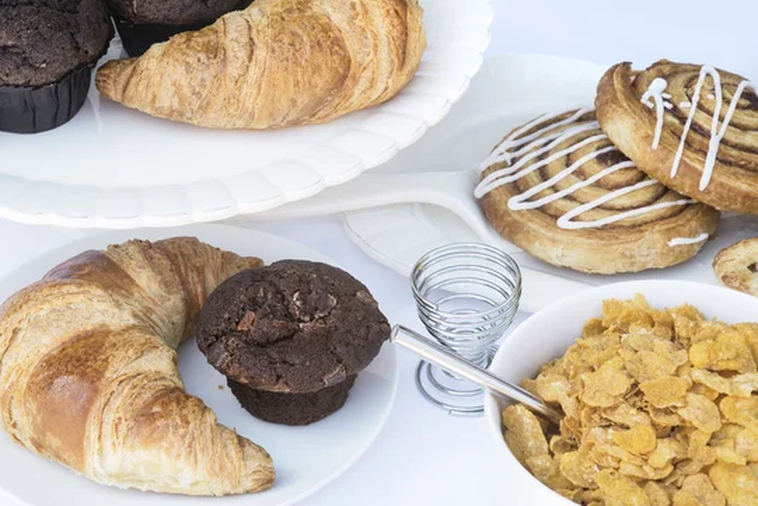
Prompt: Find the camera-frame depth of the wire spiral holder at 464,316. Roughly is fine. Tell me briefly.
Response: About 0.73 m from the camera.

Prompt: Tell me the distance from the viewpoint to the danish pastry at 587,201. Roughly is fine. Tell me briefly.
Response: Roughly 0.80 m from the viewpoint.

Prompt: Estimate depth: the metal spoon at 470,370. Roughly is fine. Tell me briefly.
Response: Estimated at 0.66 m.

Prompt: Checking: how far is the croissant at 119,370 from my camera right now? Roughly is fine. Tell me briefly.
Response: The camera is 0.70 m from the croissant at 119,370.

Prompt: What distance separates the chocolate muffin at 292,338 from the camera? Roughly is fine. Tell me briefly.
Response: Close to 0.71 m.

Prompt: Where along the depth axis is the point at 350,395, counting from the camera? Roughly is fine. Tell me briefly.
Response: It's 0.73 m away.

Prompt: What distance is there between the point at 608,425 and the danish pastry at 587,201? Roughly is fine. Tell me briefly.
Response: Around 0.18 m, point to point.

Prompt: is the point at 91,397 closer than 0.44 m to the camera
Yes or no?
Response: No

